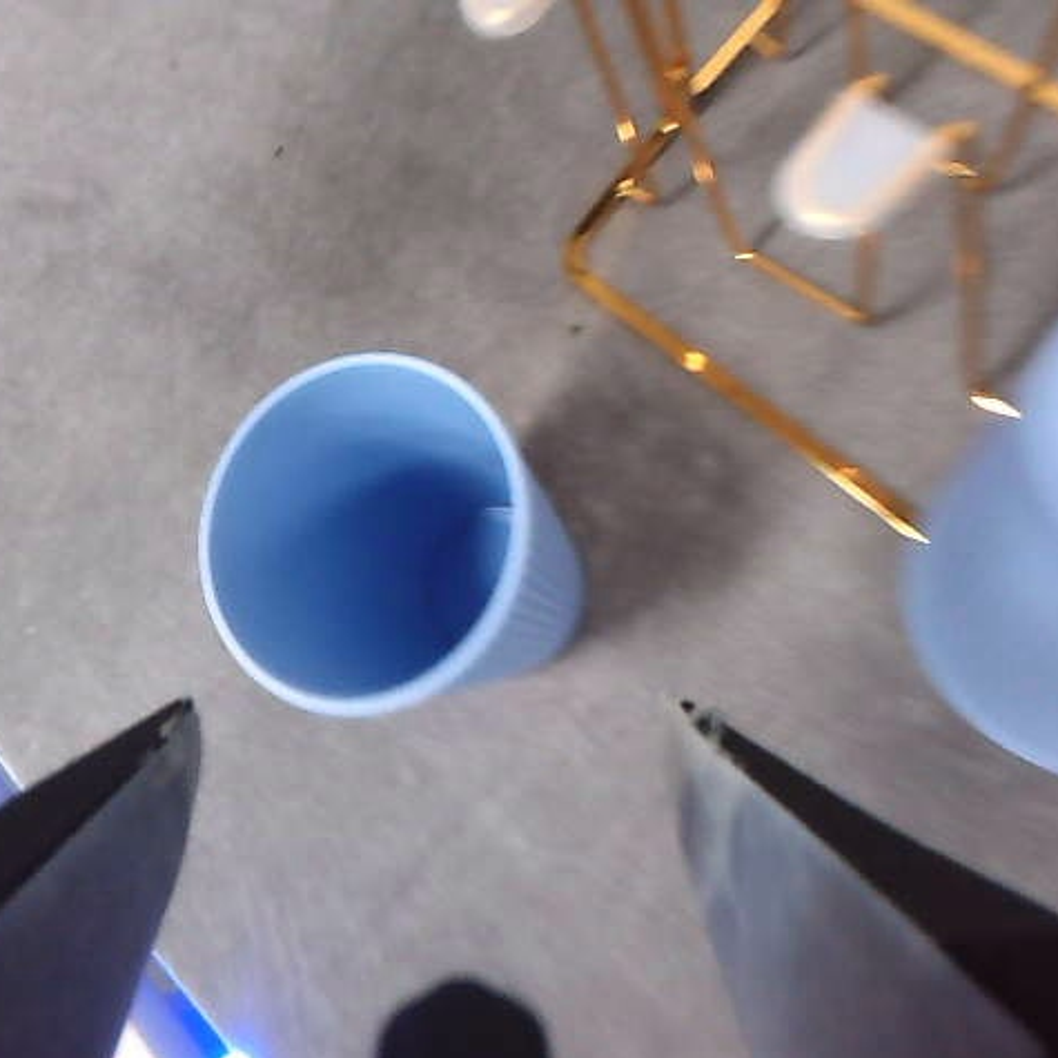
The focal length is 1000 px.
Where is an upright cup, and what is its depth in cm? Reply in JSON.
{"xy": [377, 537], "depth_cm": 29.7}
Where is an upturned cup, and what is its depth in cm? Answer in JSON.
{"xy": [1056, 580], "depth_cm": 16.2}
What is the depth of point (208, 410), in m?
0.374
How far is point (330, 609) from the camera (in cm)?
27.0
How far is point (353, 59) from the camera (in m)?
0.383
